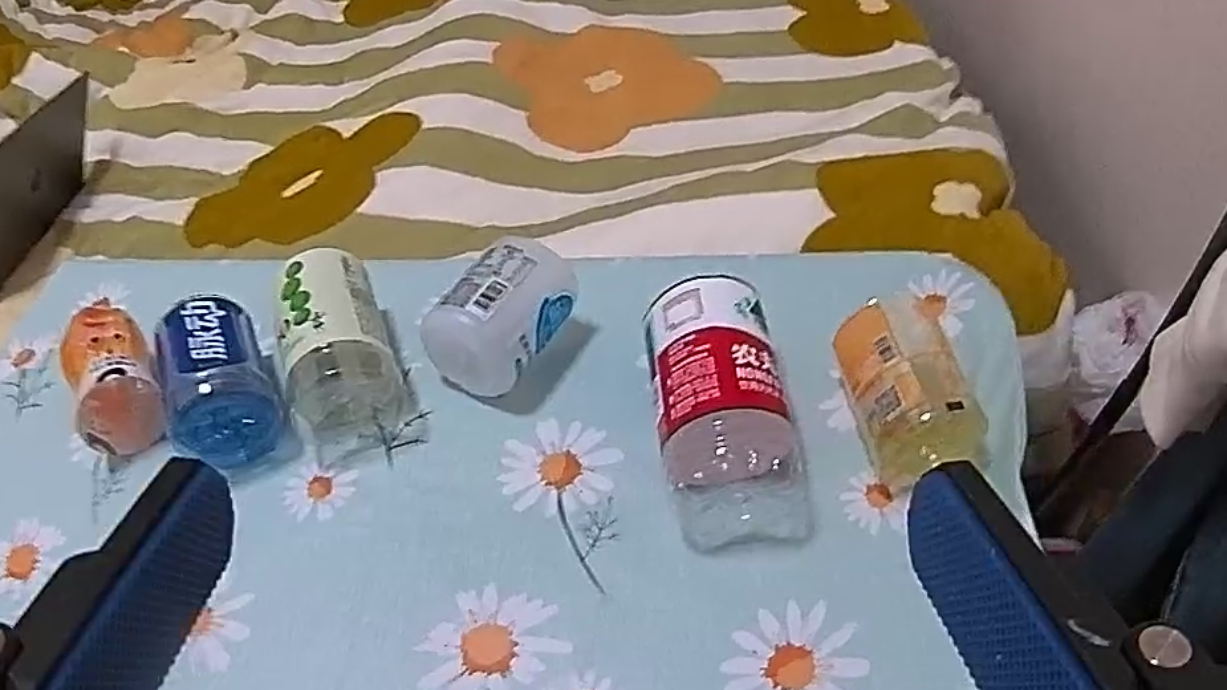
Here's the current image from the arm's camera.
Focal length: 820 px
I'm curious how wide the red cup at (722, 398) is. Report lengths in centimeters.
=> 6 cm
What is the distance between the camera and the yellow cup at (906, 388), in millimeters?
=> 356 mm
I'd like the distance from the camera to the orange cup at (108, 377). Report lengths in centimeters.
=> 41 cm
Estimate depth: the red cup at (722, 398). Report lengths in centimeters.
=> 36 cm
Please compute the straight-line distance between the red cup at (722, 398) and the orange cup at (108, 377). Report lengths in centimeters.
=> 34 cm
